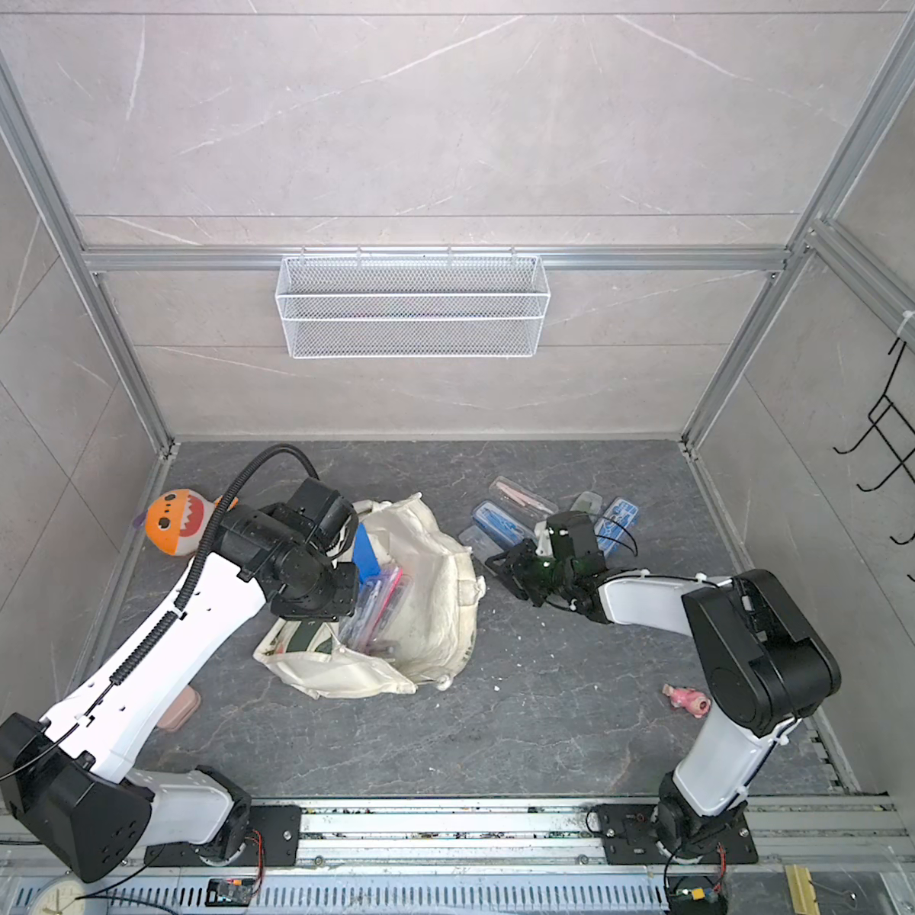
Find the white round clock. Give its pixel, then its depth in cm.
(57, 892), 67.8 cm
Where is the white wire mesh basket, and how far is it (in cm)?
(407, 313), 102.4 cm
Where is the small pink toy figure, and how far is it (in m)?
(689, 700), 0.842 m
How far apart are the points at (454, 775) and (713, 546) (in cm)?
65.8
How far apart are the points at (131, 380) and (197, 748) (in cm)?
70.4
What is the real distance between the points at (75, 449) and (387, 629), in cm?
62.2
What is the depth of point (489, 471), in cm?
117.9
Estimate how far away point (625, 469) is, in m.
1.184
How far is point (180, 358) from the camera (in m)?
1.107
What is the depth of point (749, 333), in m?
1.040
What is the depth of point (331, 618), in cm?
66.5
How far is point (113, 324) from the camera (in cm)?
101.4
